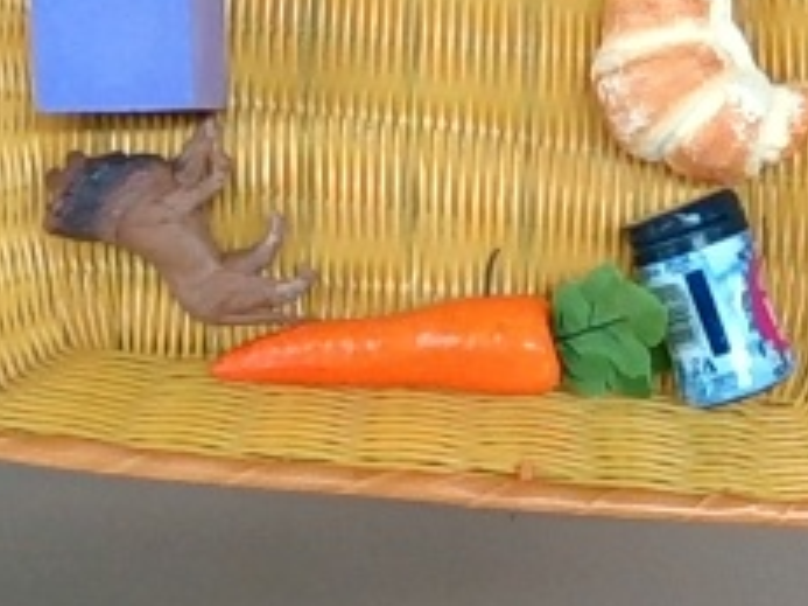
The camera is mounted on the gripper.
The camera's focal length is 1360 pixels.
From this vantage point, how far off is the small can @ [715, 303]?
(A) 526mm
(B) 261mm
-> (A)
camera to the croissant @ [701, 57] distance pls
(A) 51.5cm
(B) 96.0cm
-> (A)
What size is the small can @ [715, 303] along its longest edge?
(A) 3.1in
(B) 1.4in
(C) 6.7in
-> (A)
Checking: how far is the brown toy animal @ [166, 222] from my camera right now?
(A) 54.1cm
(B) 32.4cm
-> (A)
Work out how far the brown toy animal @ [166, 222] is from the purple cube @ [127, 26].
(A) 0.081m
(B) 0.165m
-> (A)
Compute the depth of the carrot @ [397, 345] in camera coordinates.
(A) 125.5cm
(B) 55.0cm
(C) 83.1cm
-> (B)
